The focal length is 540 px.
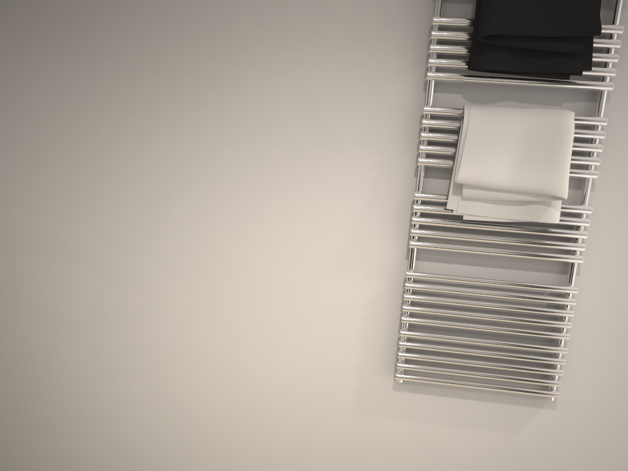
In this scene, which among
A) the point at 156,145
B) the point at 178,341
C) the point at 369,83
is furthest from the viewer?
the point at 178,341

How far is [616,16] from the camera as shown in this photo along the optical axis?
137 cm

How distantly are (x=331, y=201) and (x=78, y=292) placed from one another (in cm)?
87

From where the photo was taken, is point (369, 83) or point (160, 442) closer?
point (369, 83)

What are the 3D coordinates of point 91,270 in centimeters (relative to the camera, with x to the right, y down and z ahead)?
(-70, 17, 172)

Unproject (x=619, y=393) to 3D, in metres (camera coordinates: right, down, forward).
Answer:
(0.90, 0.52, 1.59)

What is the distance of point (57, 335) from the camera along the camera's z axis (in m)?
1.78

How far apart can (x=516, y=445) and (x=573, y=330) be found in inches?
16.0

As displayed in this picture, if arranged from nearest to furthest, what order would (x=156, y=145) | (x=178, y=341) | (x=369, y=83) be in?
1. (x=369, y=83)
2. (x=156, y=145)
3. (x=178, y=341)

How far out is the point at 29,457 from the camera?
1.89 metres

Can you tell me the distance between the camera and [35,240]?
1.72 meters

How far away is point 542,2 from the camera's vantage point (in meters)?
1.30

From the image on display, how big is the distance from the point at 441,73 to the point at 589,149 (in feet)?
1.42

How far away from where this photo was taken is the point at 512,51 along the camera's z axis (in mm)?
1362

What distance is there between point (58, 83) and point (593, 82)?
1.49 m

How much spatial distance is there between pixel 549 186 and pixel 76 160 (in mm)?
1352

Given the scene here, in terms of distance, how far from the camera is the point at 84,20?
1.56 metres

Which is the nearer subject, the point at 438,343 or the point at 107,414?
the point at 438,343

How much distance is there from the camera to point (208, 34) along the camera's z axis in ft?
5.01

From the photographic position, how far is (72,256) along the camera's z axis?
1.72m

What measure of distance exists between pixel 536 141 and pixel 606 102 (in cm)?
24

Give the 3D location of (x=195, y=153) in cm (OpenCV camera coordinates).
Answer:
(-35, -19, 160)

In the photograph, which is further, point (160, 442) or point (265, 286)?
point (160, 442)
